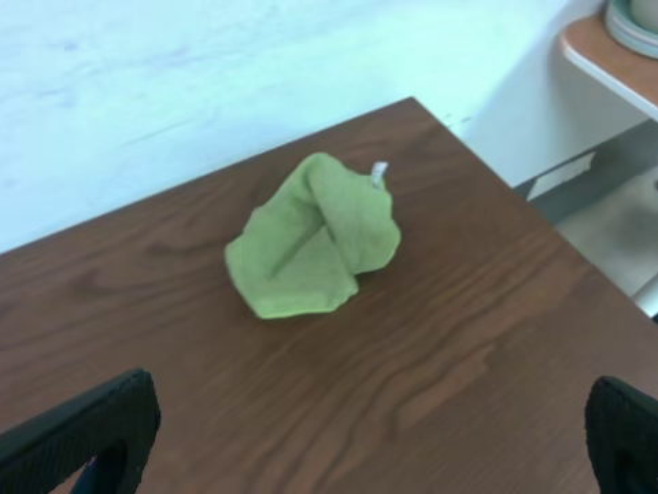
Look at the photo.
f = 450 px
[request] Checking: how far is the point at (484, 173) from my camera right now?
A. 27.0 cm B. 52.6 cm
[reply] B
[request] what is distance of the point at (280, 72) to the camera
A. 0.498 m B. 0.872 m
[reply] A
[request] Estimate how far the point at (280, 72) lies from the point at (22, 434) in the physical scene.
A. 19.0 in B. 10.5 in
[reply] A
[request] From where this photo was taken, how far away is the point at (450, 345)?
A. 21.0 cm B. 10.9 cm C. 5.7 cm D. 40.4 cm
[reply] D
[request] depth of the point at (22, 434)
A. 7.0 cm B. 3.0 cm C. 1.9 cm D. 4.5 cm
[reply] A
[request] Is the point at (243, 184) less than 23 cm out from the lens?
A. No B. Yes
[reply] A
